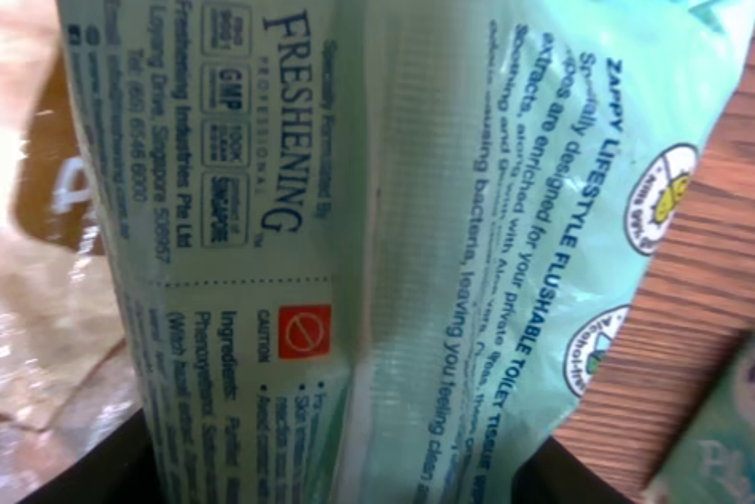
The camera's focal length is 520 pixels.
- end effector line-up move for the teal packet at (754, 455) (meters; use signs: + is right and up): (+0.121, -0.053)
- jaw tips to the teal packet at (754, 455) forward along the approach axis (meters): 0.031
